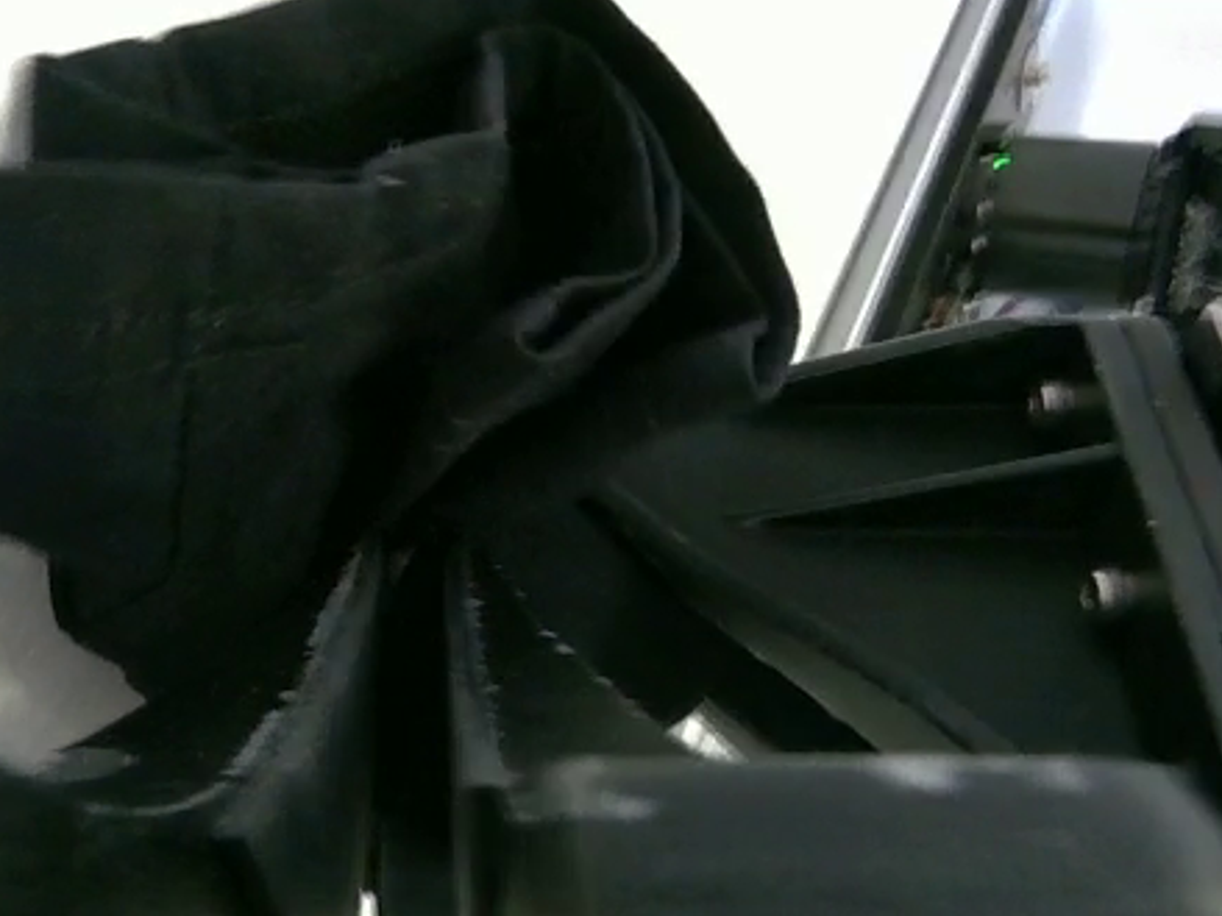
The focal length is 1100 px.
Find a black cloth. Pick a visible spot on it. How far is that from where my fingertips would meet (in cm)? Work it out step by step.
Where the fingertips would meet: at (416, 548), depth ≈ 14.9 cm
Black cloth: at (357, 257), depth ≈ 10.9 cm
Forward = object depth - fingertip depth = 10.9 - 14.9 = -4.0 cm
Right of the fingertips ≈ -0.5 cm
Down from the fingertips ≈ -3.3 cm
Total distance = √(forward² + right² + down²) = √((-4.0)² + (-0.5)² + (-3.3)²) = 5.2 cm
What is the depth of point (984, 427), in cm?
14.9
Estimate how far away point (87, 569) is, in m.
0.108
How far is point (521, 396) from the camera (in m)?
0.120
